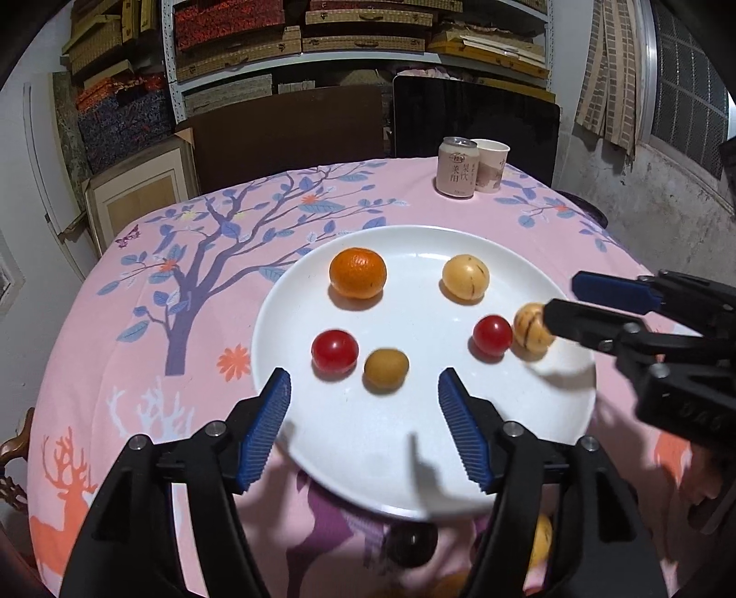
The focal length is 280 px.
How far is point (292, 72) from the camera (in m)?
0.886
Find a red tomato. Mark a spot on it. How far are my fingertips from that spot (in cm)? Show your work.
Where the fingertips would meet: at (363, 376), depth ≈ 13.1 cm
Red tomato: at (333, 347), depth ≈ 18.0 cm
Ahead = object depth − fingertip depth = 18.0 − 13.1 = 4.9 cm
Right of the fingertips ≈ -1.9 cm
Down from the fingertips ≈ -0.6 cm
Total distance = √(ahead² + right² + down²) = √(4.9² + (-1.9)² + (-0.6)²) = 5.3 cm
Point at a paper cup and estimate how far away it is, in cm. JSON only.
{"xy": [494, 152], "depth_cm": 37.1}
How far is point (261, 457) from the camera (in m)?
0.077
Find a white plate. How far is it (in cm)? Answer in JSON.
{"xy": [384, 453], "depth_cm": 15.4}
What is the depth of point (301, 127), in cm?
100.8
